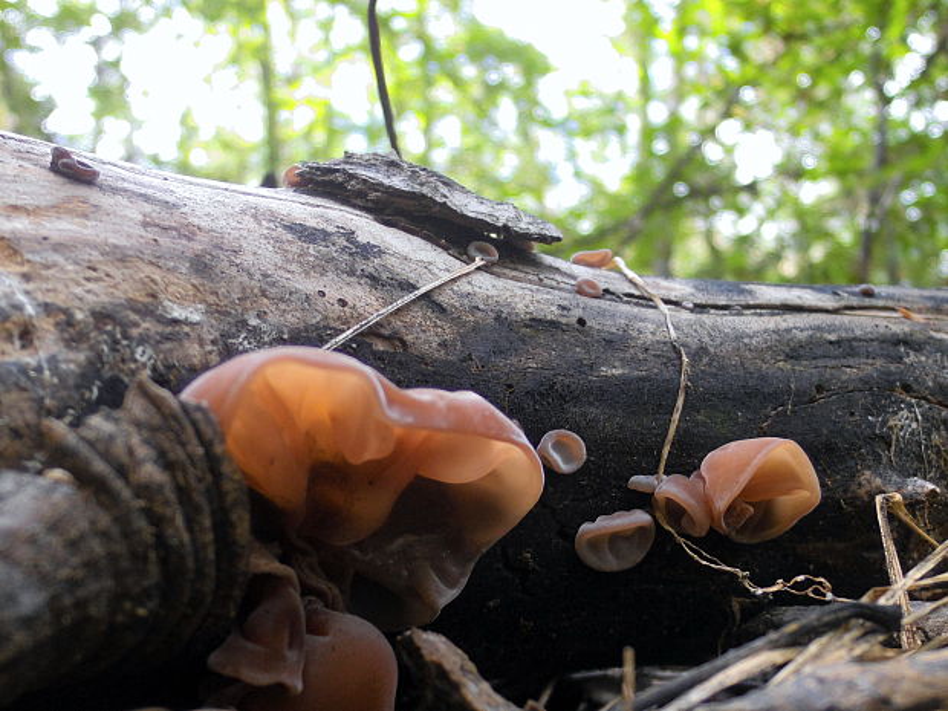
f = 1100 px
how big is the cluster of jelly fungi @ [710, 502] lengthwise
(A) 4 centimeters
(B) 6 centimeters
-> B
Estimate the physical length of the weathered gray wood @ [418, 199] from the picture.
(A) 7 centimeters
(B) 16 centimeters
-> A
